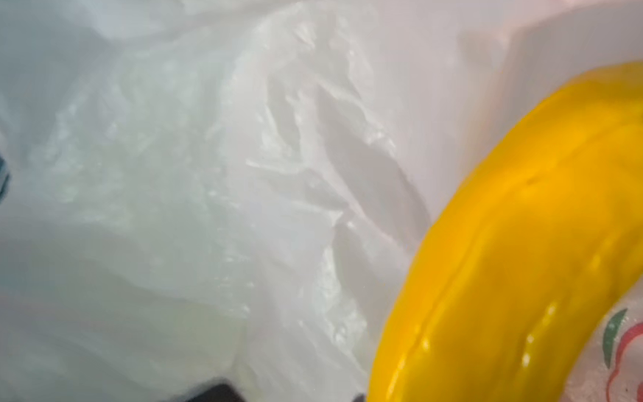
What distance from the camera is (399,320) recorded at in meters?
0.072

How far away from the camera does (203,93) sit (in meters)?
0.137

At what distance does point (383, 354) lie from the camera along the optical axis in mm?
73

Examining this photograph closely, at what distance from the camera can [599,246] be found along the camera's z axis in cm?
6.3

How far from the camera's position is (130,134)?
14.7 centimetres

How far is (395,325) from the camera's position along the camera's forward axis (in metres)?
0.072

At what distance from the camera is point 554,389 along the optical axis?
7.0cm
